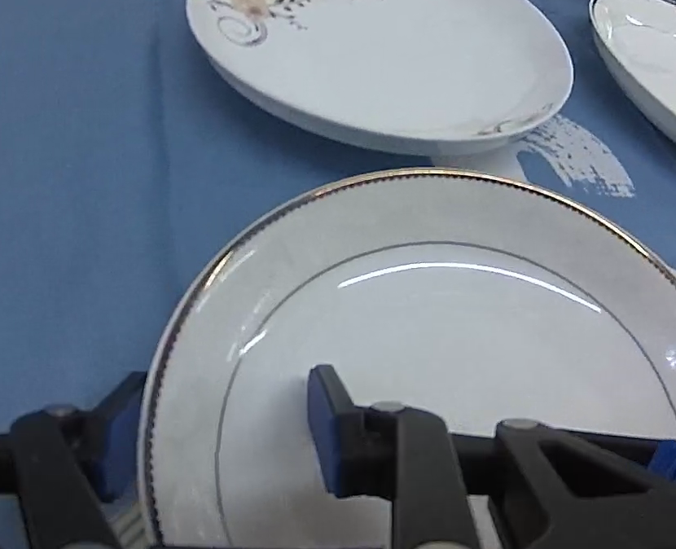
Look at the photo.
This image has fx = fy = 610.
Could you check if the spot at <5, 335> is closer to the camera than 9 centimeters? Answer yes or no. No
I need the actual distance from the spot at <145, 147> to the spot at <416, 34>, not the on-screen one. 16.0 centimeters
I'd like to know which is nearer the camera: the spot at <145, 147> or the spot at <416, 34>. The spot at <145, 147>
